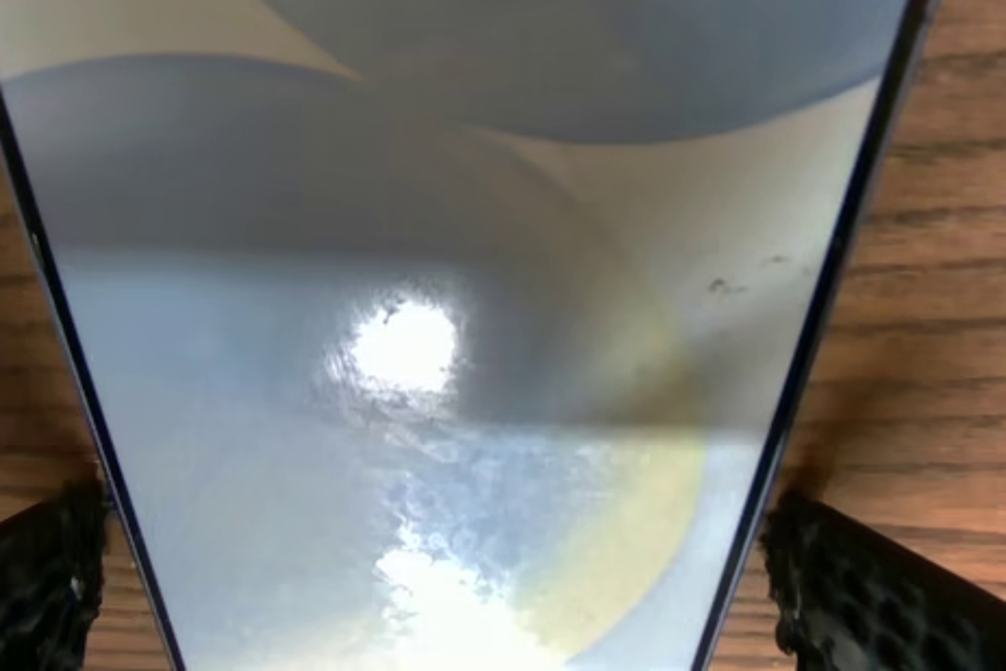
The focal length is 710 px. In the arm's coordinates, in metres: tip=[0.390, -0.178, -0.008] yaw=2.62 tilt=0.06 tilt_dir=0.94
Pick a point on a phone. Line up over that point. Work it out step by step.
Phone: pixel (444, 137)
Going straight down, the gripper lands at: (436, 531)
Gap right in the picture ≈ 0.001 m
Gap up in the picture ≈ 0.057 m
Picture right, in the arm's axes = (cos(yaw), sin(yaw)) = (cos(2.62), sin(2.62)) = (-0.867, 0.498)
Picture up, in the arm's axes = (-sin(yaw), cos(yaw)) = (-0.498, -0.867)
Move = gap right × picture right + gap up × picture up = 0.001 × (-0.867, 0.498) + 0.057 × (-0.498, -0.867) = (-0.029, -0.049) m
Target = tip + move = (0.390, -0.178) + (-0.029, -0.049) = (0.361, -0.227) m
Length of the move = √((-0.029)² + (-0.049)²) = 0.057 m
Already lined up (within 0.02 m)? 0.057 ≥ 0.02, so no
